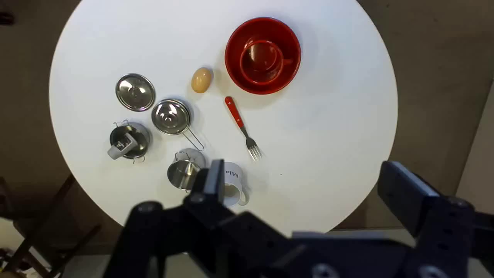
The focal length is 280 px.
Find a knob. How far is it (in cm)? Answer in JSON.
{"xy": [134, 91], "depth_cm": 69.3}
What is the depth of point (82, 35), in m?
0.64
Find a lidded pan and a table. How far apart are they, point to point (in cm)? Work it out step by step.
Lidded pan: at (170, 116), depth ≈ 69.6 cm
Table: at (317, 127), depth ≈ 73.0 cm
Difference in the image plane ≈ 36.9 cm
Depth difference = 73.0 − 69.6 = 3.4 cm
Distance = √(difference in the image plane² + depth difference²) = √(36.9² + 3.4²) = 37.1 cm
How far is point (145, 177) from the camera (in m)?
0.81
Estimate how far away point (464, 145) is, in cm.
162.5
